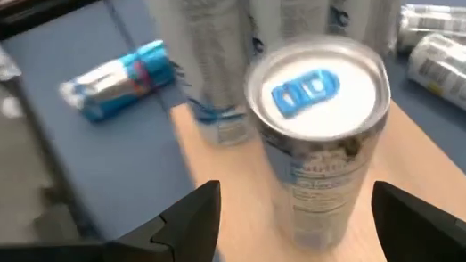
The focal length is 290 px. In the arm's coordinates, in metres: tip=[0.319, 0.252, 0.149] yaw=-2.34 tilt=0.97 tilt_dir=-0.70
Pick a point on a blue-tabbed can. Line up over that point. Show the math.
Blue-tabbed can: pixel (318, 139)
Where the gripper would land: (300, 192)
Gap right in the image: about 0.006 m
Gap up in the image: about 0.005 m
Image right, in the arm's axes = (cos(yaw), sin(yaw)) = (cos(-2.34), sin(-2.34)) = (-0.696, -0.718)
Image up, in the arm's axes = (-sin(yaw), cos(yaw)) = (0.718, -0.696)
Move = gap right * image right + gap up * image up = 0.006 * (-0.696, -0.718) + 0.005 * (0.718, -0.696) = (-0.001, -0.008) m
New position = tip + move = (0.319, 0.252) + (-0.001, -0.008) = (0.318, 0.244) m
Length of the move = sqrt((-0.001)^2 + (-0.008)^2) = 0.008 m
Lined up before the move (within 0.02 m)? 0.008 < 0.02, so yes
